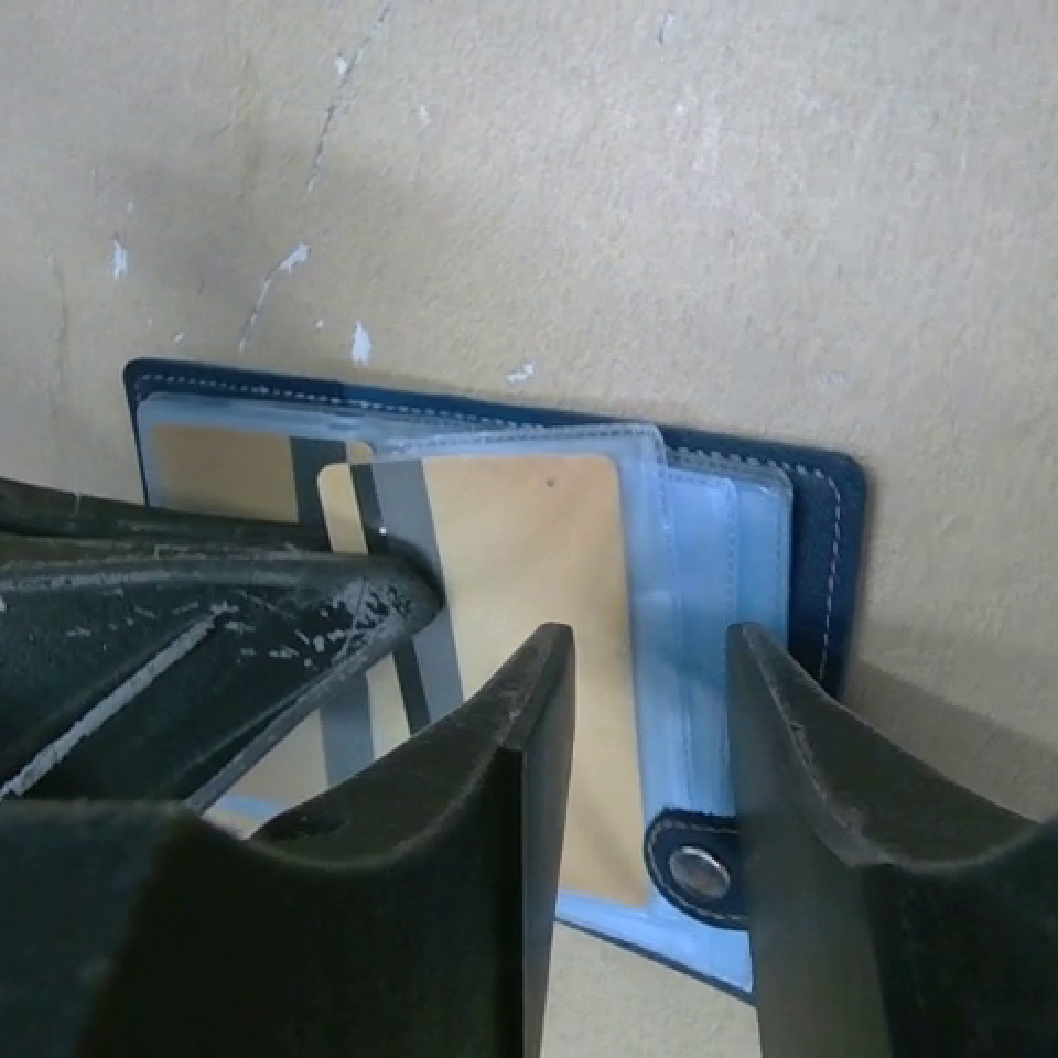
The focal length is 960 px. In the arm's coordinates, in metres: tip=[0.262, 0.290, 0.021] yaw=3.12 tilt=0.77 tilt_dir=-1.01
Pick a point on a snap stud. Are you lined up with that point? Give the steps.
Snap stud: pixel (697, 871)
Where the gripper would land, going straight down: (680, 622)
Offset right in the image ≈ 0.004 m
Offset up in the image ≈ -0.047 m
Image right, in the arm's axes = (cos(yaw), sin(yaw)) = (cos(3.12), sin(3.12)) = (-1.000, 0.022)
Image up, in the arm's axes = (-sin(yaw), cos(yaw)) = (-0.022, -1.000)
Move = offset right × image right + offset up × image up = 0.004 × (-1.000, 0.022) + (-0.047) × (-0.022, -1.000) = (-0.003, 0.047) m
New position = tip + move = (0.262, 0.290) + (-0.003, 0.047) = (0.259, 0.337) m
Distance to move = √((-0.003)² + 0.047²) = 0.047 m
Lined up (within 0.02 m)? 0.047 ≥ 0.02, so no
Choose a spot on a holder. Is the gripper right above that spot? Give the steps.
Holder: pixel (829, 552)
Where the gripper would land, going straight down: (680, 622)
Offset right in the image ≈ 0.025 m
Offset up in the image ≈ 0.015 m
Image right, in the arm's axes = (cos(yaw), sin(yaw)) = (cos(3.12), sin(3.12)) = (-1.000, 0.022)
Image up, in the arm's axes = (-sin(yaw), cos(yaw)) = (-0.022, -1.000)
Move = offset right × image right + offset up × image up = 0.025 × (-1.000, 0.022) + 0.015 × (-0.022, -1.000) = (-0.025, -0.014) m
New position = tip + move = (0.262, 0.290) + (-0.025, -0.014) = (0.237, 0.276) m
Distance to move = √((-0.025)² + (-0.014)²) = 0.029 m
Lined up (within 0.02 m)? 0.029 ≥ 0.02, so no
